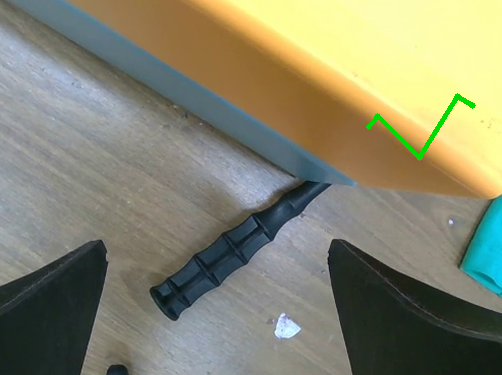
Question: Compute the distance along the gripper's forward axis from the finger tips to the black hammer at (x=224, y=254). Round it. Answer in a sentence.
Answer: Projected onto the approach axis, the distance from the fingertips to the black hammer at (x=224, y=254) comes to 4 centimetres.

